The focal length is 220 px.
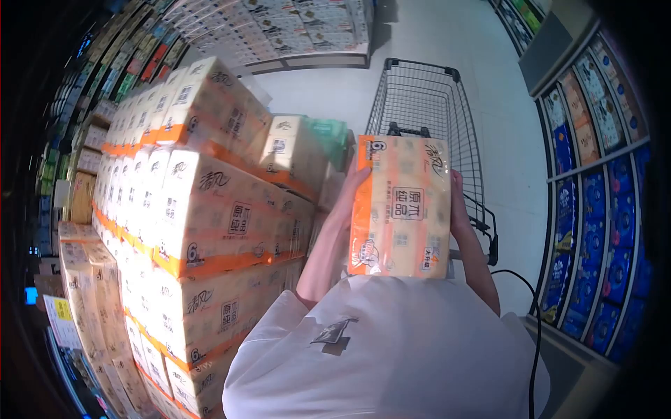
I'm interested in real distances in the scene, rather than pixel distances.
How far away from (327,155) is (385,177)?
0.450 m

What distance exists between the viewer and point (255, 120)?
49.9 cm

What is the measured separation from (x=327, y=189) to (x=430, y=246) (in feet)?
1.676

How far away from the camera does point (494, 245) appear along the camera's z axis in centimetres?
49.0

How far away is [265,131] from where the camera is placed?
0.556m

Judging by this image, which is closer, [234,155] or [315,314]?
[315,314]

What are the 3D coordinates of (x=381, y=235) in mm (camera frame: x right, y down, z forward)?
(96, 46, 403)

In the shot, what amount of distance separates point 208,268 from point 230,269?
0.075 metres

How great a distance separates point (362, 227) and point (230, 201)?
0.254 metres

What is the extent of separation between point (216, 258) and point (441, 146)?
0.493 metres

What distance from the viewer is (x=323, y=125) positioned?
88.5 centimetres

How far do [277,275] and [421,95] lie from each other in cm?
112.3

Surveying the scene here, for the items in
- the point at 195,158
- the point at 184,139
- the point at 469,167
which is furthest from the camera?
the point at 469,167

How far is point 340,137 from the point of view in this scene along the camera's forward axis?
0.883 m

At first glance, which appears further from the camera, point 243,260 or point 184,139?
point 243,260

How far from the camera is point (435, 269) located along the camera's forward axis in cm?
37.2

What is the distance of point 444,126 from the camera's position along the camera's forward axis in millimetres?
981

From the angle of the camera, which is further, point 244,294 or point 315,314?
point 244,294

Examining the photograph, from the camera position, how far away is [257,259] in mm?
491

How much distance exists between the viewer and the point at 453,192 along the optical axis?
0.403m

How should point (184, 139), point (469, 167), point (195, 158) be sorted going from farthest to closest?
1. point (469, 167)
2. point (184, 139)
3. point (195, 158)

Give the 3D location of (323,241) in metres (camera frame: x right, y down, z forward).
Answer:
(-0.016, 0.062, 0.447)

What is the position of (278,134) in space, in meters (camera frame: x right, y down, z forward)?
(-0.144, -0.212, 0.554)
